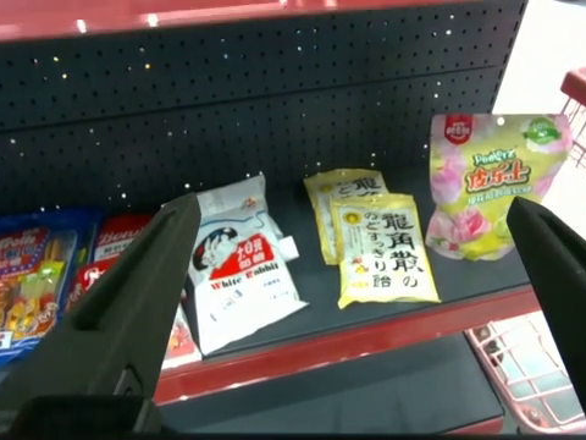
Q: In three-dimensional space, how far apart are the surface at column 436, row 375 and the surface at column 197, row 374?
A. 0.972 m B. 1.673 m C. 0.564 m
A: C. 0.564 m
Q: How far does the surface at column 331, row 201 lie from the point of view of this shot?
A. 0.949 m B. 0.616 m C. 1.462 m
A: B. 0.616 m
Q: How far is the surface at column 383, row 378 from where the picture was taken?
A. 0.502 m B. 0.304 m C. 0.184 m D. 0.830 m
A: D. 0.830 m
